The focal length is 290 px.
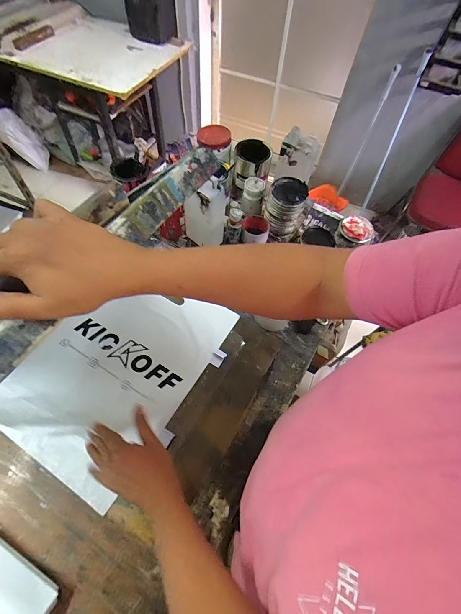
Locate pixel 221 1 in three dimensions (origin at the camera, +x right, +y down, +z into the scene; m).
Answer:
(-0.054, -1.814, 1.737)

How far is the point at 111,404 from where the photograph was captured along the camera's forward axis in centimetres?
63.4

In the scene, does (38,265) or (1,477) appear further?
(1,477)

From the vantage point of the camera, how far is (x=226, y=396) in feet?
2.228

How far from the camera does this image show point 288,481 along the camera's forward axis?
0.299m

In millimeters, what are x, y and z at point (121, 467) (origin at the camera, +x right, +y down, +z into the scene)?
(-160, 236, 427)

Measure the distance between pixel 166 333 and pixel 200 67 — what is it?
2.060 meters

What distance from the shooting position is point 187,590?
0.318m

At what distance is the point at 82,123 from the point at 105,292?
219.6 cm

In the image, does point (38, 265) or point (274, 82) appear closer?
point (38, 265)

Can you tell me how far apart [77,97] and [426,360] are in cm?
199.8

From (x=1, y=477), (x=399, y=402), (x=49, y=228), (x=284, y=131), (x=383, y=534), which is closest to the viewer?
(x=383, y=534)

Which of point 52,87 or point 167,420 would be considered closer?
point 167,420

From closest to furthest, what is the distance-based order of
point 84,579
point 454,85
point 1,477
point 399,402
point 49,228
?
1. point 399,402
2. point 49,228
3. point 84,579
4. point 1,477
5. point 454,85

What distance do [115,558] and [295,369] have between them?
50.4 centimetres

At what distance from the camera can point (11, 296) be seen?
25.5 cm

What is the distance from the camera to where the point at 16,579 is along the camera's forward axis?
0.475 m

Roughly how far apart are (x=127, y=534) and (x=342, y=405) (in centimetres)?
50.5

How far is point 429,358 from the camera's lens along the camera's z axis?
0.763 ft

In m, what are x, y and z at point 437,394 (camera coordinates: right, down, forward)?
(0.152, 0.064, 0.215)

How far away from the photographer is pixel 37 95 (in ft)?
6.308

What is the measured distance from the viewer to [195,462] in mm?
602

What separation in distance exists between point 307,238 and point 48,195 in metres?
2.165
